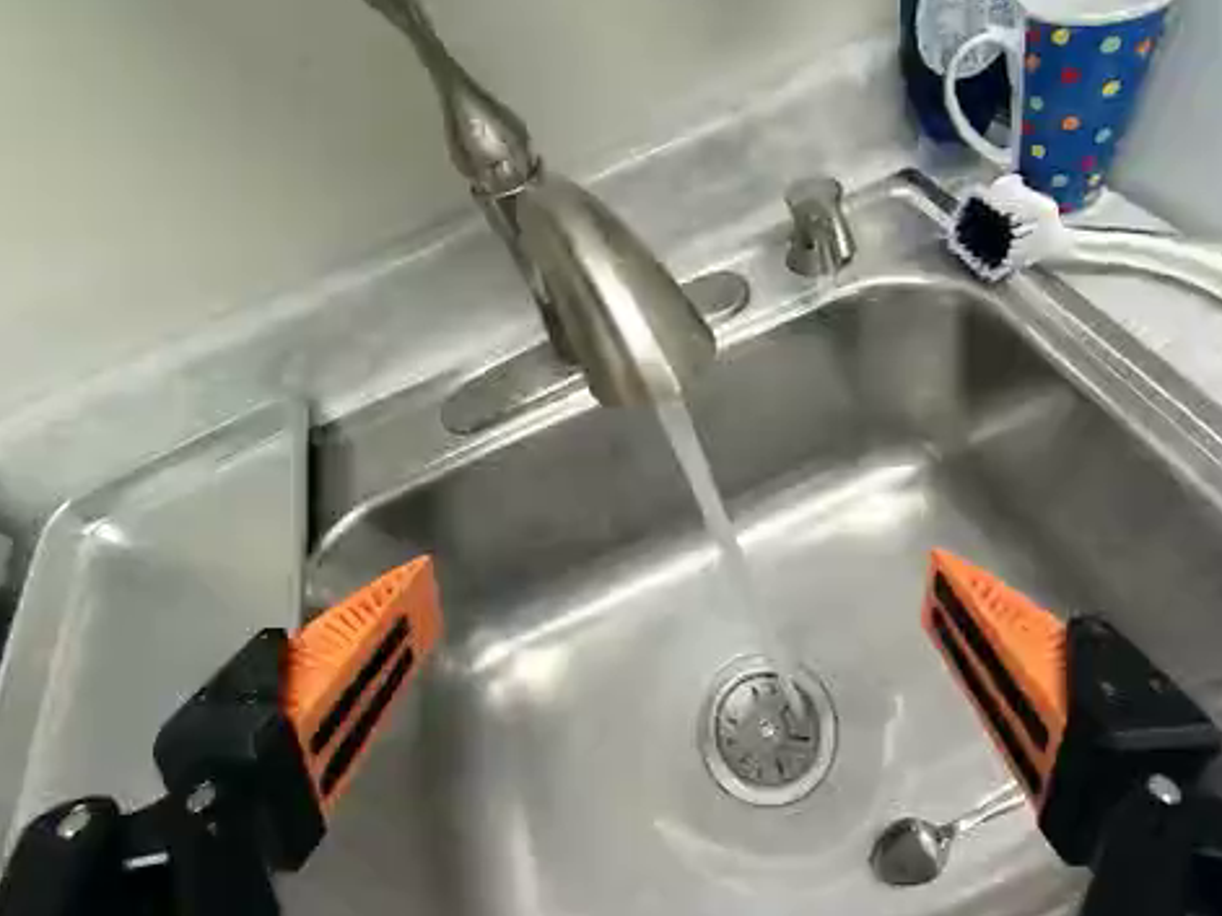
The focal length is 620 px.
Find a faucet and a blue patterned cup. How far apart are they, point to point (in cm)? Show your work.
Faucet: pixel (618, 320), depth ~ 22.4 cm
Blue patterned cup: pixel (1080, 60), depth ~ 36.4 cm
Offset in the image plane ~ 31.6 cm
Depth offset = 36.4 - 22.4 = 14.0 cm
Straight-line distance = sqrt(offset in the image plane**2 + depth offset**2) = sqrt(31.6**2 + 14.0**2) = 34.6 cm
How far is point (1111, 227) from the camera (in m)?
0.409
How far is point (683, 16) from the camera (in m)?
0.439
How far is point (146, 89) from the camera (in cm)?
36.0
